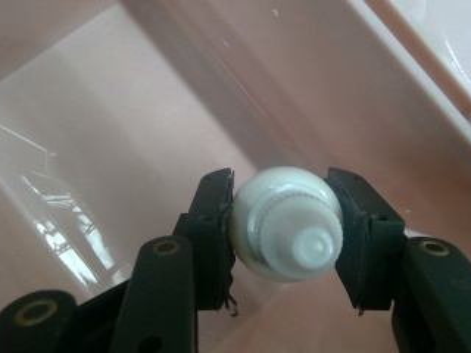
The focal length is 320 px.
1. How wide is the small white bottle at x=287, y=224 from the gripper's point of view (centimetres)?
2.8 cm
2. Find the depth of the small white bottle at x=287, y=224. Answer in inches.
3.0 in
